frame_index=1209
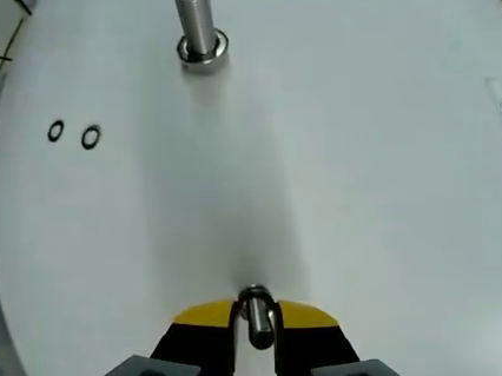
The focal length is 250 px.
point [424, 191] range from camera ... 14.9 centimeters.
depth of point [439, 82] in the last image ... 17.0 centimeters.
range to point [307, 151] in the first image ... 15.2 centimeters.
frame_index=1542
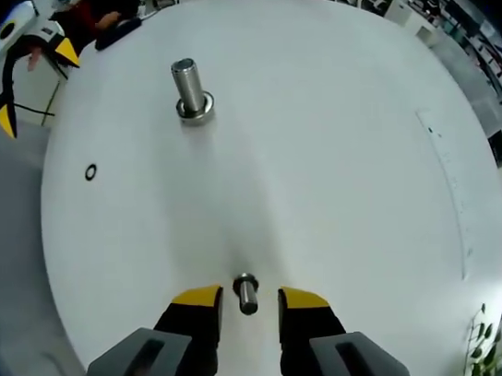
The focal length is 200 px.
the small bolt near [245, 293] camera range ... 10.5 centimeters.
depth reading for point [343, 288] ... 14.1 centimeters.
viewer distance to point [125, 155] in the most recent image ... 16.7 centimeters.
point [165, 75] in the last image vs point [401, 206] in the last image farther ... Point [165, 75] in the last image.
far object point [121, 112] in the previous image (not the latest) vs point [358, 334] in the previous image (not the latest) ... Point [121, 112] in the previous image (not the latest).
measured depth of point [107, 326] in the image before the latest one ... 12.8 centimeters.
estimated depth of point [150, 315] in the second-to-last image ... 13.1 centimeters.
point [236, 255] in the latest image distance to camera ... 14.6 centimeters.
